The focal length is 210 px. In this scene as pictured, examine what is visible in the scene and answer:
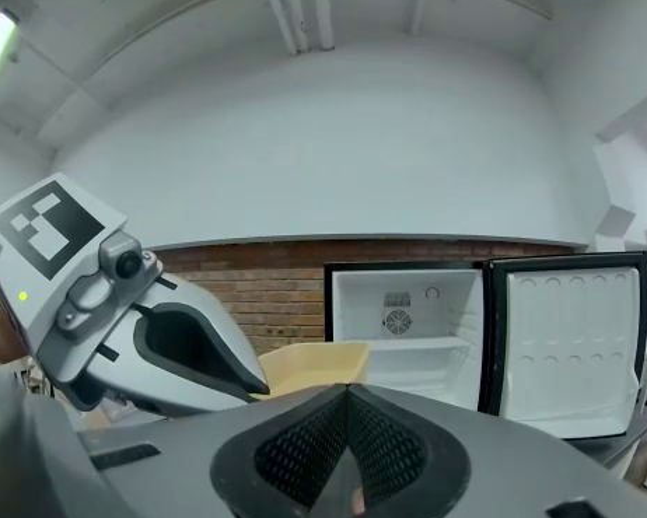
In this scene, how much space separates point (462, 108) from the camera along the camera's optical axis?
95.0 centimetres

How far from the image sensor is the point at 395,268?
0.481m

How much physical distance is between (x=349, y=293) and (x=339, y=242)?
0.413m

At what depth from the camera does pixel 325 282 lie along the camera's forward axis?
1.693 feet

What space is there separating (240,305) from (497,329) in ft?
3.643

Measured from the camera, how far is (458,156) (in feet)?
2.980

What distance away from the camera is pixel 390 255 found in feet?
3.341

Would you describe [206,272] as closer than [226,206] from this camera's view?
No

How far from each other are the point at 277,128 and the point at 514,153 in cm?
134.8

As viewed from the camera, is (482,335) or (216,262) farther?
(216,262)

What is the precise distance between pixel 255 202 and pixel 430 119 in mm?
1017

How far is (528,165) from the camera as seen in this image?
85.1 centimetres

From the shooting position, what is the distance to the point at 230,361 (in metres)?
0.124

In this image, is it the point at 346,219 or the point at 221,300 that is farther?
the point at 221,300

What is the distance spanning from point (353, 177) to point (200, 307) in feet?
3.081

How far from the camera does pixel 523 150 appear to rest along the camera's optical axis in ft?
2.846

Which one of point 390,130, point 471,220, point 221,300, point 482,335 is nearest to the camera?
point 482,335

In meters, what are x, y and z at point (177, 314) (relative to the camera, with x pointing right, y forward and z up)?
(-0.100, 0.130, -0.035)

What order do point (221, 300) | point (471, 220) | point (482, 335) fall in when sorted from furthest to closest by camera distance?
1. point (221, 300)
2. point (471, 220)
3. point (482, 335)

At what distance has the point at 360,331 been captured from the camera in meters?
0.670

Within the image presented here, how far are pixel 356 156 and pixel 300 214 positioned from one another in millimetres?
393

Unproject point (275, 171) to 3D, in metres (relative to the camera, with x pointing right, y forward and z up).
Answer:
(-0.243, 1.017, 0.430)

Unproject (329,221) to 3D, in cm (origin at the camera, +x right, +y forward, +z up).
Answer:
(2.6, 93.9, 16.5)
